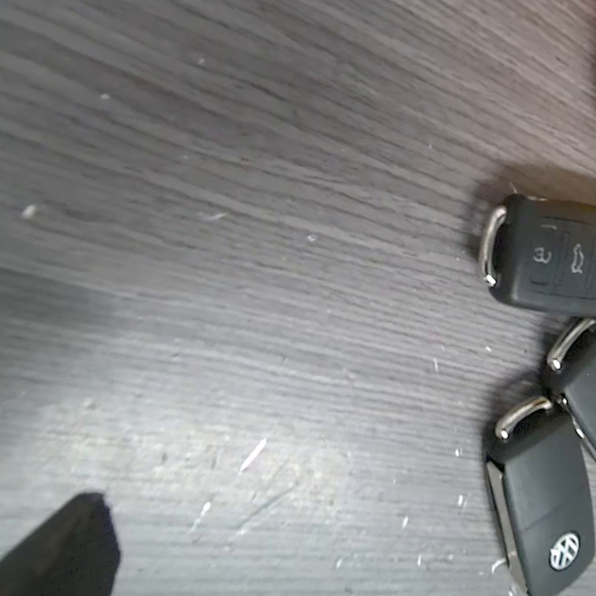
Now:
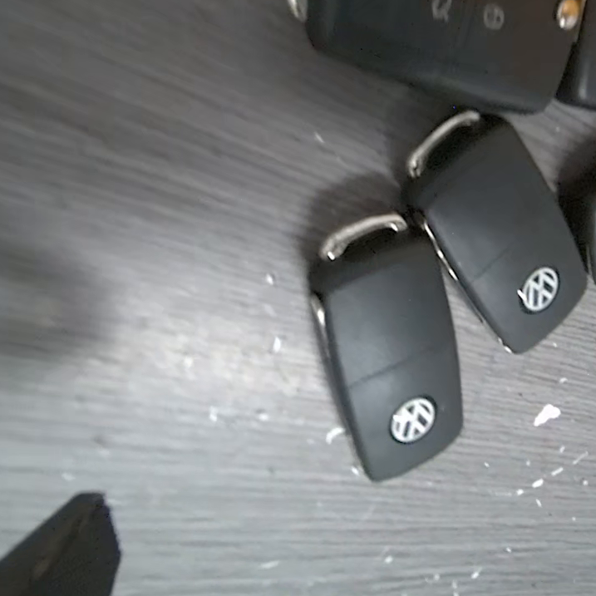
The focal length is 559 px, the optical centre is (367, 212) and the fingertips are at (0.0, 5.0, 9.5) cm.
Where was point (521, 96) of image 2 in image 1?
out of view
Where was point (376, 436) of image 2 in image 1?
[539, 567]
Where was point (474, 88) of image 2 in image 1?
out of view
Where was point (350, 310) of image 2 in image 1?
[522, 474]
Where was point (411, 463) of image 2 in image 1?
[563, 585]
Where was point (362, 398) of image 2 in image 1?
[530, 539]
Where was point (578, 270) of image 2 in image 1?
out of view
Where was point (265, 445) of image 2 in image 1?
[451, 580]
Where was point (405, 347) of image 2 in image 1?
[558, 497]
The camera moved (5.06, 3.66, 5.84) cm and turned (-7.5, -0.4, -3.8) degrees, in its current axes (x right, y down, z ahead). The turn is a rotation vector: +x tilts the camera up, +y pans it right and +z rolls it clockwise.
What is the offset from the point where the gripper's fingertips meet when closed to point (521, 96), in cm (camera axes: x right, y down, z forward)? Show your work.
Match in image 1: out of view, so can't triangulate
Estimated depth: about 13.0 cm
Right of the camera: about 3.6 cm
Down from the camera: about -2.5 cm
From the fingertips = (right, down, depth) - fingertips = (3.6, -2.5, 13.0) - (0.0, 5.0, 9.5) = (3.6, -7.5, 3.5) cm
If I closed now, would that point be between the fingertips? no
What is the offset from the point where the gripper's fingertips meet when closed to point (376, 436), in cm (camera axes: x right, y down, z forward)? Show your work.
Match in image 1: (539, 567)
Lens distortion: small
Corrected for the turn = (539, 567) rotated by (7.5, 0.4, 3.8) degrees = (511, 482)
Parallax in x = 511 - 376 = 135 px
Pixels from centre = 511 - 367 = 144 px
Depth = (focal length * move right - pixels from centre * move ahead) / parallax = (559 * 5.06 - 144 * 5.84) / 135 = (2828.54 - 840.96) / 135 = 1987.58 / 135 = 14.7 cm
Right of the camera: about 0.2 cm
Down from the camera: about 5.5 cm
From the fingertips = (right, down, depth) - fingertips = (0.2, 5.5, 14.7) - (0.0, 5.0, 9.5) = (0.2, 0.5, 5.2) cm
If I closed now, would that point be between the fingertips? no
